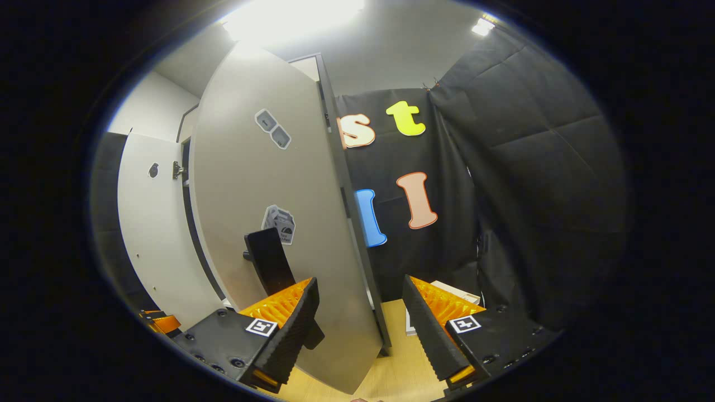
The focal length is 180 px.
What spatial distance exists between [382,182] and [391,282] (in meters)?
0.538

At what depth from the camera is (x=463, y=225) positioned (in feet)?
2.566

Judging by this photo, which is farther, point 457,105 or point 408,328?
point 457,105

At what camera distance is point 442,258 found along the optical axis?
80.6 cm

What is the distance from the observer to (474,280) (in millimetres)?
726

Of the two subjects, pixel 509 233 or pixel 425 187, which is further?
pixel 425 187

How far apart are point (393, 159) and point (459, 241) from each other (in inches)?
22.51

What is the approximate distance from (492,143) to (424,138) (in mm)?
383

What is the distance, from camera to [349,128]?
0.811 m

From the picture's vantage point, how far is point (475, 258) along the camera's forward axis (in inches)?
29.58

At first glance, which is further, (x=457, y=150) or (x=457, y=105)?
(x=457, y=150)

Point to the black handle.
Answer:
(267, 259)

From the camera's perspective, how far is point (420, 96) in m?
0.877

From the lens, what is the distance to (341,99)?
87.3 cm

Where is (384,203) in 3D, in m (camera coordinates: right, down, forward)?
(0.114, -0.008, 0.788)

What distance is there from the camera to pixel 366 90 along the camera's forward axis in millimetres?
913

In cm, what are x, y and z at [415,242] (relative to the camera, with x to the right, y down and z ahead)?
(26.8, 19.5, 78.6)

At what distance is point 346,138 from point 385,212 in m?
0.437
